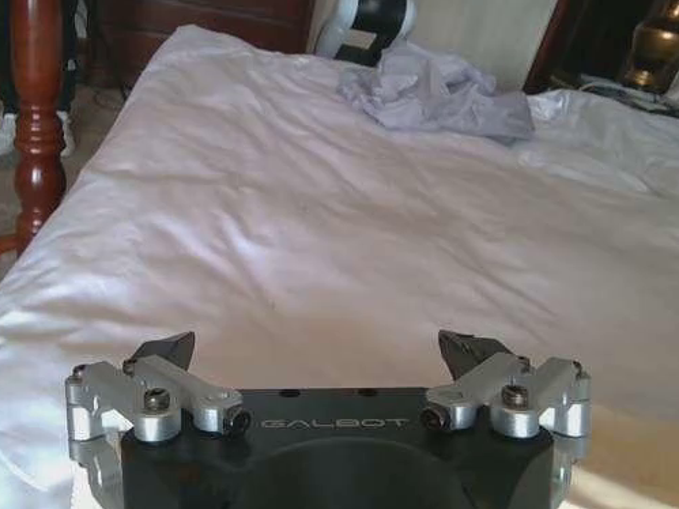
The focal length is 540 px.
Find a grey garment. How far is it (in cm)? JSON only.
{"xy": [418, 90], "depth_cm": 108.9}
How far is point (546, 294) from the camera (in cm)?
64.1
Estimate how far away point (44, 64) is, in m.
1.061
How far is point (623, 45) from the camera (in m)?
3.284
